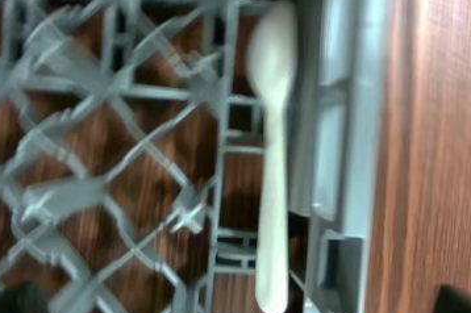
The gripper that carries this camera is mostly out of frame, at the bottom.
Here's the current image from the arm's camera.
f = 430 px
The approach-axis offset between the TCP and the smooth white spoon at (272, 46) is 6 inches.
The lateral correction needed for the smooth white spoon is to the right.
